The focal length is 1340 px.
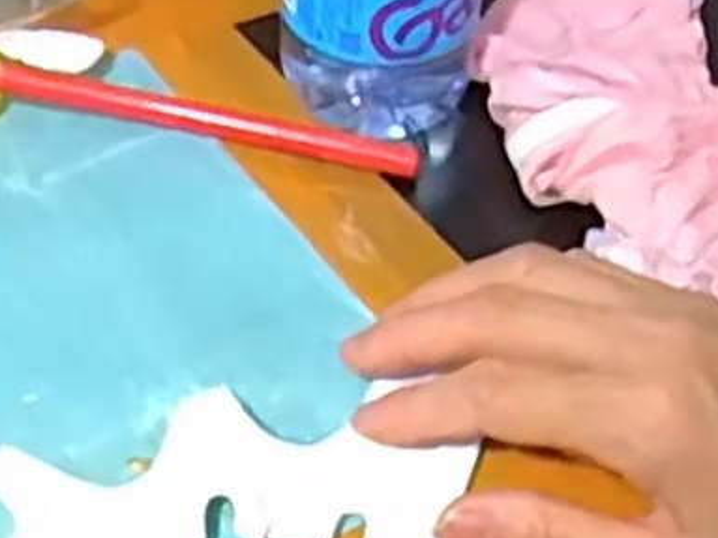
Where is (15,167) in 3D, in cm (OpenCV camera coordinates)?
(-12.0, -3.5, 47.1)

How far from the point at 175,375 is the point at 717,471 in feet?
0.530

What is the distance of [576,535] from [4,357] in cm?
18.2

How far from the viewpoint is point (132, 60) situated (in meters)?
0.516

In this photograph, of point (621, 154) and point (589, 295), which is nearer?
point (589, 295)

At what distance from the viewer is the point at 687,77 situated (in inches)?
19.22

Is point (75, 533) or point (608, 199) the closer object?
point (75, 533)

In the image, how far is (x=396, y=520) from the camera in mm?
365

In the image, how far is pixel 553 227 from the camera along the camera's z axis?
0.466 m

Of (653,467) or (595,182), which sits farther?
(595,182)

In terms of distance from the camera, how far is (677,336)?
34.3cm

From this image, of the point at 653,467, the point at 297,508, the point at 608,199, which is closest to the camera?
the point at 653,467

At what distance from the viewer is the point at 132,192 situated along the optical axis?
46.6 cm

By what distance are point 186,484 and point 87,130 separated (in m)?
0.166

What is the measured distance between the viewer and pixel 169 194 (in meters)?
0.465

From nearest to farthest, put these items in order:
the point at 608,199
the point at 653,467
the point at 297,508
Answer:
the point at 653,467 → the point at 297,508 → the point at 608,199

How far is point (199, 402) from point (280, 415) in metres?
0.024

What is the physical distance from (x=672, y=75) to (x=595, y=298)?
14.9 cm

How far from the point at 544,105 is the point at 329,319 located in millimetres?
110

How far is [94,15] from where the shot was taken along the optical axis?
1.787 feet

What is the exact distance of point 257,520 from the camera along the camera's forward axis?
0.361m

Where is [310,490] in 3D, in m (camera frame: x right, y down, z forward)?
(-0.013, 0.061, 0.370)

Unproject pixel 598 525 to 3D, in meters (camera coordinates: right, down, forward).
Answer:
(0.062, 0.066, 0.343)
